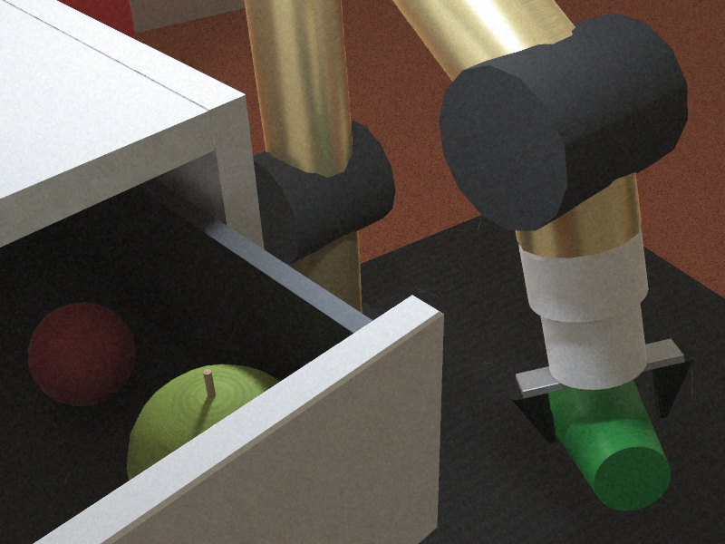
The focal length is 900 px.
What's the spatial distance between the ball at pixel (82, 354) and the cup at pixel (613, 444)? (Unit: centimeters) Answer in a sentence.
From the ball at pixel (82, 354) to the cup at pixel (613, 444) it is 35 centimeters.

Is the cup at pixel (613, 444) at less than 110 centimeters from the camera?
yep

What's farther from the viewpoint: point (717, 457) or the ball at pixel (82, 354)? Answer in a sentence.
Comparing how far point (717, 457) and the ball at pixel (82, 354) are from the camera, the farther is point (717, 457).

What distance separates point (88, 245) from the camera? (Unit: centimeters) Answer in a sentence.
Point (88, 245) sits 40 centimeters from the camera.

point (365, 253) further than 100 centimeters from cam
yep

